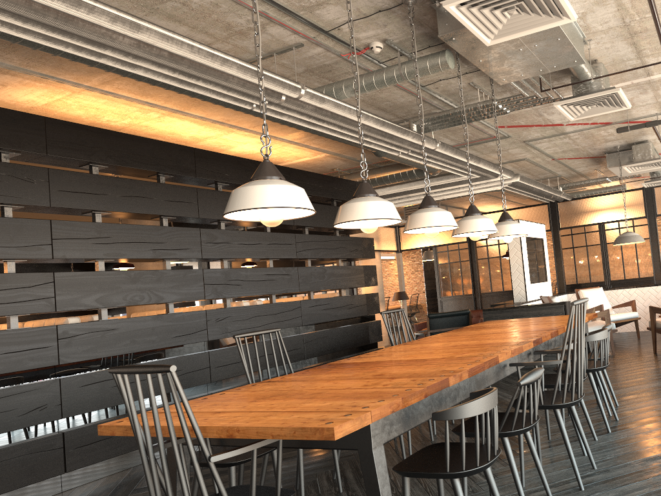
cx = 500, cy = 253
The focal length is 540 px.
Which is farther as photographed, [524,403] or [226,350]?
[226,350]

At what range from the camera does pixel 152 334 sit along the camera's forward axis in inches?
178

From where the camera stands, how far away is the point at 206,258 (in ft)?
16.7

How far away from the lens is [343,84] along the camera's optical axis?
4394 millimetres

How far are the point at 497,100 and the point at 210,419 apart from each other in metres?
3.95

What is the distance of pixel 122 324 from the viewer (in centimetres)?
432

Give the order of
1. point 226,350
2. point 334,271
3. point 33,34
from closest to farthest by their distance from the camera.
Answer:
point 33,34
point 226,350
point 334,271

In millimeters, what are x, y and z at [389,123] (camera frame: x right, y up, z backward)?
(-1048, 1224, -5042)

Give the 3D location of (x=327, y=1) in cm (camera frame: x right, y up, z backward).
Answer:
(-113, 163, -348)

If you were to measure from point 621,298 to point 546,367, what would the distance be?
3531mm

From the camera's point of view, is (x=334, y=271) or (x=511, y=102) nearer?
(x=511, y=102)

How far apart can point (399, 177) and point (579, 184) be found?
13.3ft

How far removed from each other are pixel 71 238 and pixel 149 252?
60cm

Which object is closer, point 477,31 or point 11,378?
point 477,31

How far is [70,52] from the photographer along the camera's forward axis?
120 inches

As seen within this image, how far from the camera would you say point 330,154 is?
7192 millimetres

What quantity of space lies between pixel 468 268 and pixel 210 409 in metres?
11.1

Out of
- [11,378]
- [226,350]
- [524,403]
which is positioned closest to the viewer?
[524,403]

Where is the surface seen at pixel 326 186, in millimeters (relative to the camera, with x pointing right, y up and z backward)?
(-2200, 839, -6787)

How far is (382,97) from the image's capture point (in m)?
5.30

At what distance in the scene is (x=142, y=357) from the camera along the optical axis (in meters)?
4.49

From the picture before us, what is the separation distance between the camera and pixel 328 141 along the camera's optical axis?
657 centimetres

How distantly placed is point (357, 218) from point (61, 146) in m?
3.01
